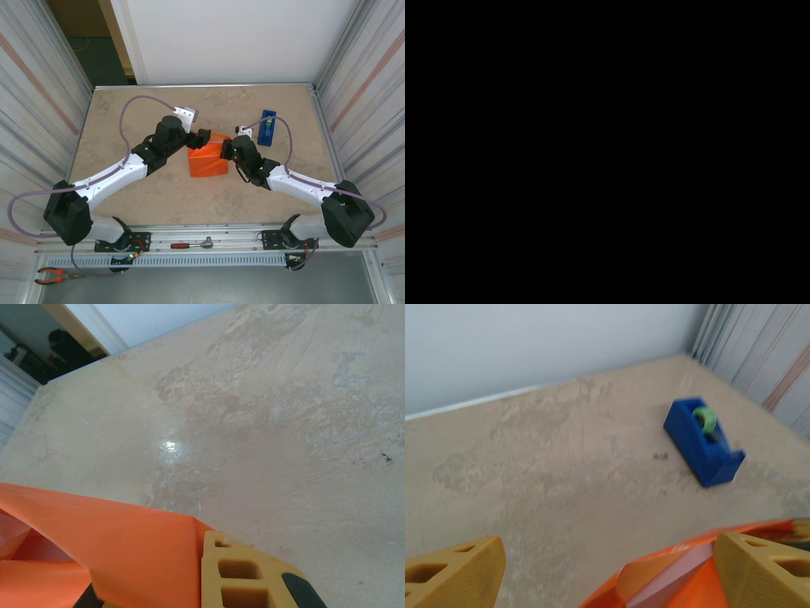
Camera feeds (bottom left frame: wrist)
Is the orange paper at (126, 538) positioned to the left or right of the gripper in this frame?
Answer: Left, no doubt.
